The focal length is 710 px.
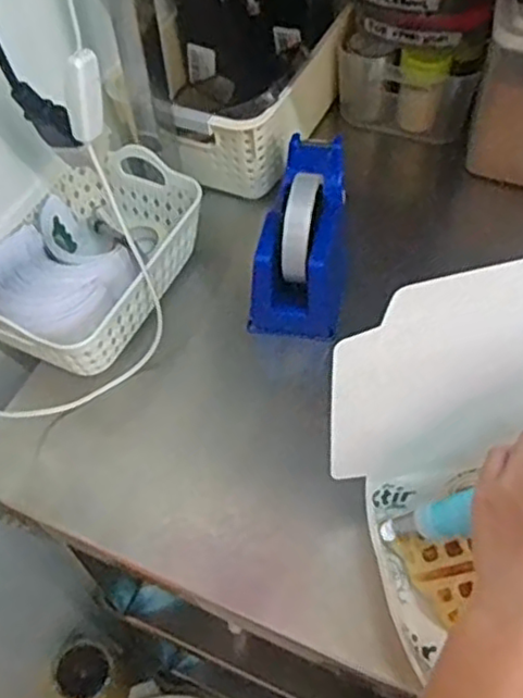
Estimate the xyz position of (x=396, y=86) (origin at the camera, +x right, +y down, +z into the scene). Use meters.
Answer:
(0.127, -0.248, 0.678)

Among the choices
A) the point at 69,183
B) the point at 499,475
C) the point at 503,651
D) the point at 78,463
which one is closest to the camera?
the point at 503,651

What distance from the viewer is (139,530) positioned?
583mm

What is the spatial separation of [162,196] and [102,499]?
268 mm

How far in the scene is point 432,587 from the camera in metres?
0.459

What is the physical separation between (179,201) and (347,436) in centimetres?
29.0

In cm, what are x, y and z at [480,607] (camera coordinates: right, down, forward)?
(11.3, 13.3, 36.5)

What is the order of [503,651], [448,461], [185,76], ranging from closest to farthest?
[503,651], [448,461], [185,76]

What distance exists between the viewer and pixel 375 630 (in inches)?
18.68

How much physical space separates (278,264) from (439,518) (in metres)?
0.224

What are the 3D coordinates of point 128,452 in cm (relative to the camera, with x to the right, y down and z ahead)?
(-11.2, 8.8, 59.9)

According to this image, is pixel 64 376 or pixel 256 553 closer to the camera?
pixel 256 553

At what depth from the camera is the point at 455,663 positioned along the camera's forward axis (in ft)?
1.157

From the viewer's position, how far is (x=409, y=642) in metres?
0.448

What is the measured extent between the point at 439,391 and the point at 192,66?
455mm

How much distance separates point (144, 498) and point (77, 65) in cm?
33.7

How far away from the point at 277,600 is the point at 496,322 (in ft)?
0.778

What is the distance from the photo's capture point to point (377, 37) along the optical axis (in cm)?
66.5

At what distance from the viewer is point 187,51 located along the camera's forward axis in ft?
2.340

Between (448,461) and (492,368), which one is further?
(448,461)

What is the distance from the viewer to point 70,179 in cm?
63.6

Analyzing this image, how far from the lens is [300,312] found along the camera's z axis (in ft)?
1.903

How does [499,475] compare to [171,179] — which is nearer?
[499,475]
